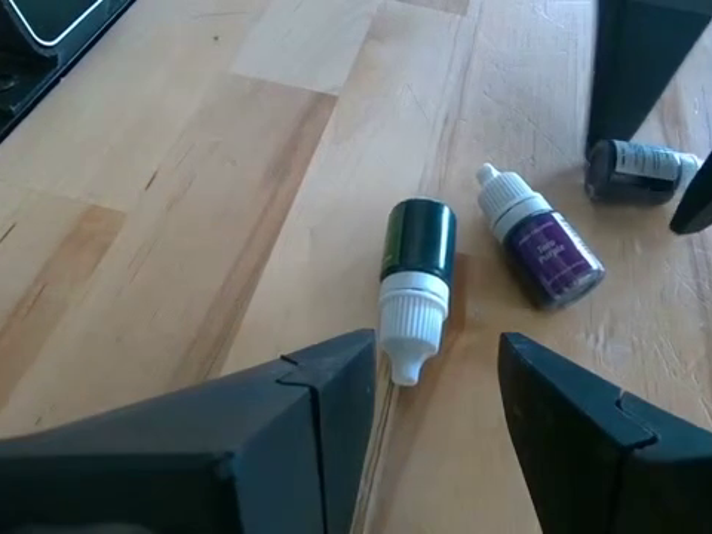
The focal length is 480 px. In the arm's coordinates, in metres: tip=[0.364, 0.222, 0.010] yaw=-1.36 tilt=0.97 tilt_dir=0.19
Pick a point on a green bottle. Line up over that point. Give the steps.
Green bottle: at (419, 278)
Where the gripper would land: (434, 381)
Offset right in the image ≈ -0.004 m
Offset up in the image ≈ 0.020 m
Image right, in the arm's axes = (cos(yaw), sin(yaw)) = (cos(-1.36), sin(-1.36)) = (0.209, -0.978)
Image up, in the arm's axes = (-sin(yaw), cos(yaw)) = (0.978, 0.209)
Move = offset right · image right + offset up · image up = -0.004 · (0.209, -0.978) + 0.020 · (0.978, 0.209) = (0.019, 0.008) m
New position = tip + move = (0.364, 0.222) + (0.019, 0.008) = (0.383, 0.230) m
Length of the move = √(0.019² + 0.008²) = 0.021 m
Lined up already (within 0.02 m)? 0.021 ≥ 0.02, so no
